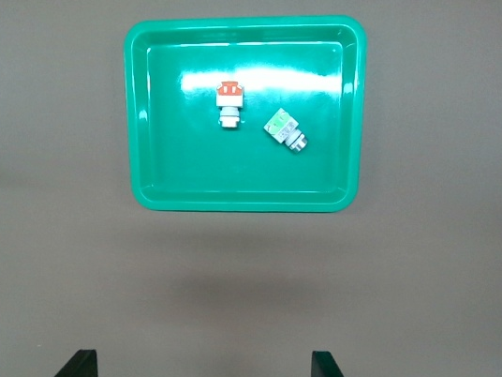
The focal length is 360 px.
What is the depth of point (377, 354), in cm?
60.0
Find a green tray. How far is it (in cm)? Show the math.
Pixel: (299, 65)
Opposite edges: (127, 113), (361, 113)
Size in the image = 361 − 127 = 234 px
Physical size ≈ 33.0 cm
Distance = focal length × physical size / size in the image = 360 × 33.0 / 234 = 50.8 cm
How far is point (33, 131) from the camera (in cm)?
56.5
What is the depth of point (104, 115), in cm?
55.2
